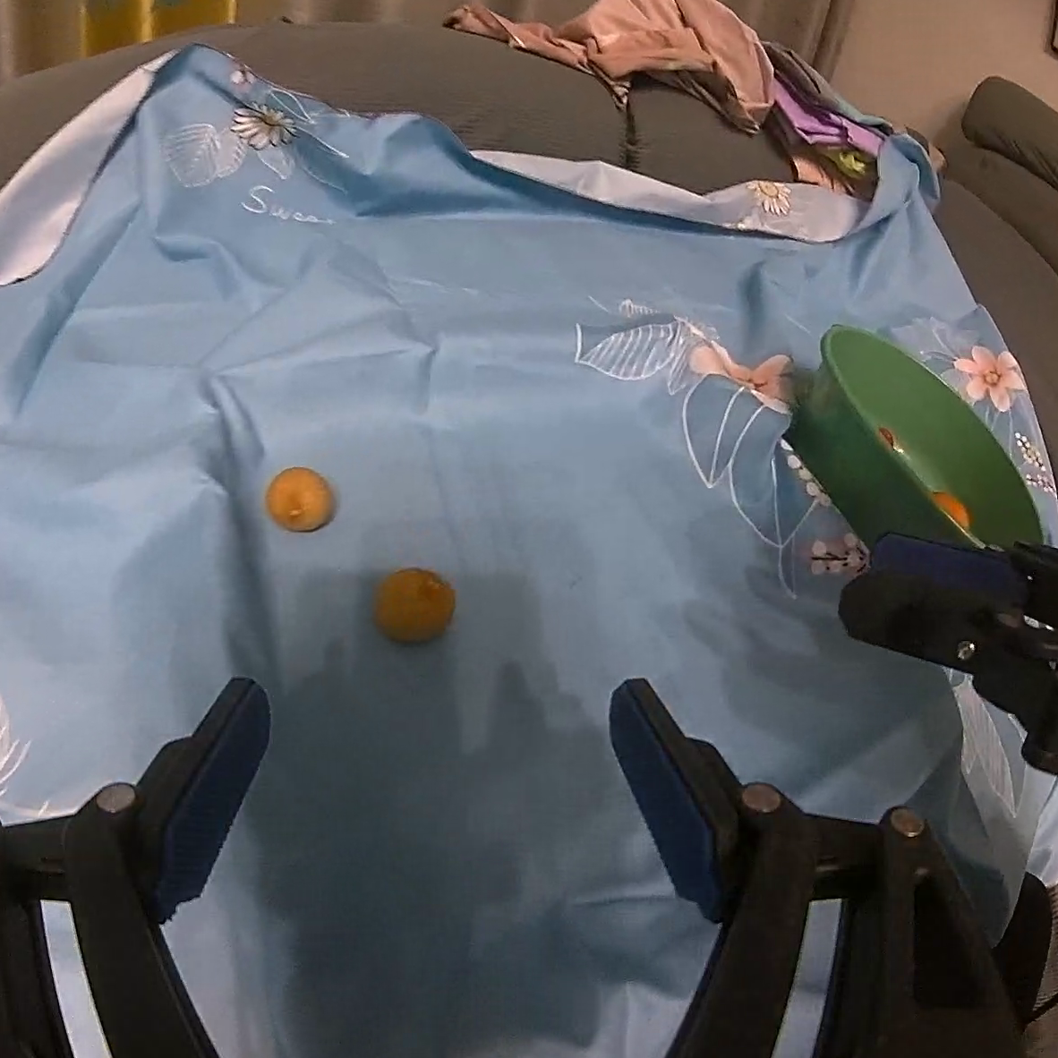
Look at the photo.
<question>Seen from the wrist camera, is moving the small round yellow-brown fruit seen at (413,602) toward the green plate seen at (866,388) a move to the right or to the left?
A) right B) left</question>
<answer>A) right</answer>
<question>If the robot picked up the small round yellow-brown fruit seen at (413,602), which way would it have to carry it in the image to reach the green plate seen at (866,388), down or up?
A) down B) up</question>
<answer>B) up</answer>
<question>Look at the light blue floral cloth seen at (537,388): is the green plate seen at (866,388) to its left or its right in the photo?
A) right B) left</question>
<answer>A) right</answer>
